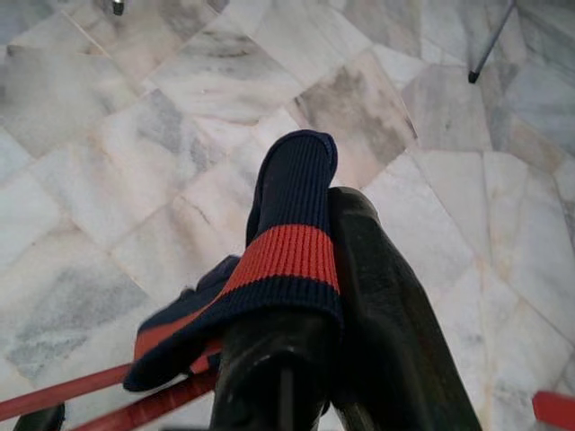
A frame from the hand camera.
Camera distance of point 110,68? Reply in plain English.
Roughly 0.951 m from the viewpoint.
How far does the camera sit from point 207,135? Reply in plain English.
0.930 m from the camera.
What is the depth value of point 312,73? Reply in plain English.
The depth is 1.061 m.
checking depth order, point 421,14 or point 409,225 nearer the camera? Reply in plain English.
Pretty sure it's point 409,225.
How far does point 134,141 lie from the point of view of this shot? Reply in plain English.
Approximately 0.892 m.
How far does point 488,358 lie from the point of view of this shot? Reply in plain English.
It's 0.866 m away.
